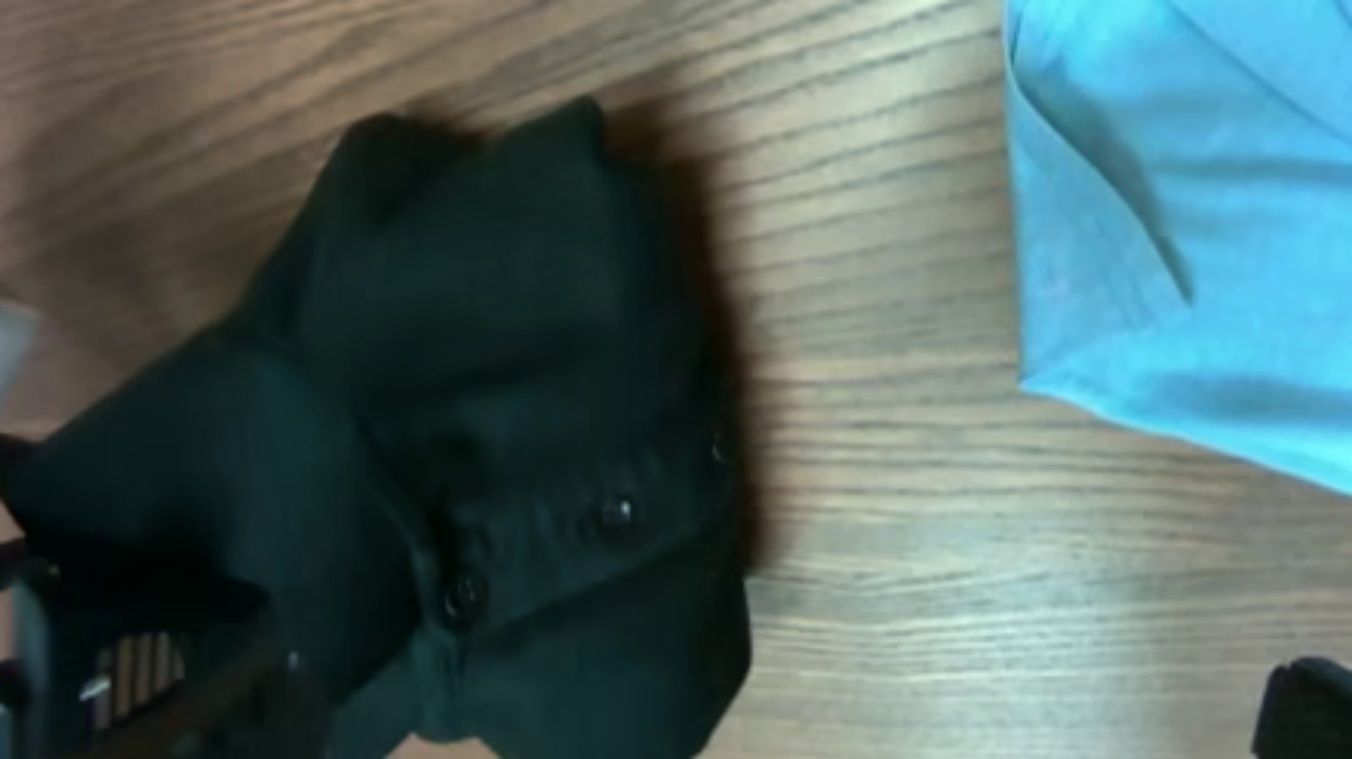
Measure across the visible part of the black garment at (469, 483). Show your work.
Physical size ≈ 18.3 cm
Edges: (258, 270), (710, 726)
Size in the image = sqrt((710 - 258)^2 + (726 - 270)^2) = 642 px
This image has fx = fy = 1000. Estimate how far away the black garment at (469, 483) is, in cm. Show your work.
Distance from the camera = focal length * physical size / size in the image = 1000 * 18.3 / 642 = 28.5 cm
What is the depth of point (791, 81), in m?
0.27
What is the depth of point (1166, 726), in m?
0.31
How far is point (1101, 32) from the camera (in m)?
0.24
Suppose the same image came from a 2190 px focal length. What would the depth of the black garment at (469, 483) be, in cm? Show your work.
Distance from the camera = focal length * physical size / size in the image = 2190 * 18.3 / 642 = 62.4 cm
